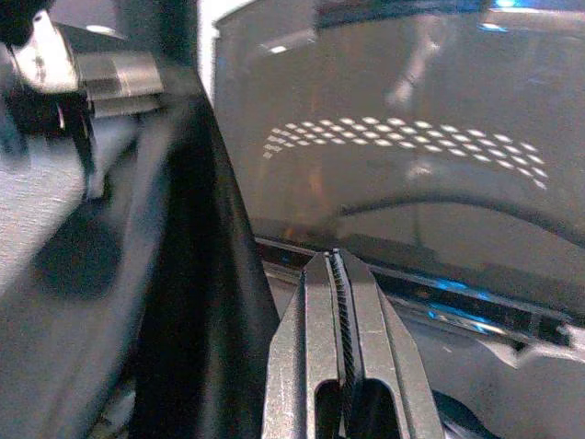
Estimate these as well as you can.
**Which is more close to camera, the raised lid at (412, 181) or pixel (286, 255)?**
That's the raised lid at (412, 181).

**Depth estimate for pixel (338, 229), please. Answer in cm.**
38.8 cm from the camera.

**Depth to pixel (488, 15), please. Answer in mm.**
Roughly 274 mm from the viewpoint.

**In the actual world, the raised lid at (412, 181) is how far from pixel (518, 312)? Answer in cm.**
13.6 cm

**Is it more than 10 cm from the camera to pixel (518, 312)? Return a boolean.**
True

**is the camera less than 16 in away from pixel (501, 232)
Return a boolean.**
True

